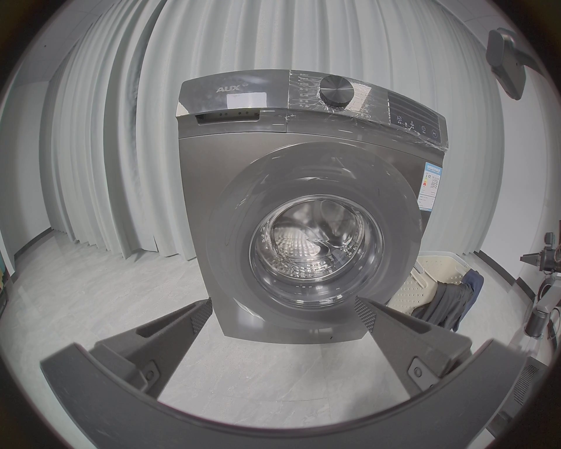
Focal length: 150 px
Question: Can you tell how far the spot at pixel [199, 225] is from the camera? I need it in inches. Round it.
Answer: Depth: 12 inches.

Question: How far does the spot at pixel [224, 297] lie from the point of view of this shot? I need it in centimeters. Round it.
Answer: That's 41 centimeters.

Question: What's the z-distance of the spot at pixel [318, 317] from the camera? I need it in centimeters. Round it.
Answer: The depth is 37 centimeters.

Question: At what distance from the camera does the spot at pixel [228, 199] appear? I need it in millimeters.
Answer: Maybe 255 millimeters.

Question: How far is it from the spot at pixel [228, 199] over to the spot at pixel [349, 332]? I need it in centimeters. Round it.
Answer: Around 61 centimeters.

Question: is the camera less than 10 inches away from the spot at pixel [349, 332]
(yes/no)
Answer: no

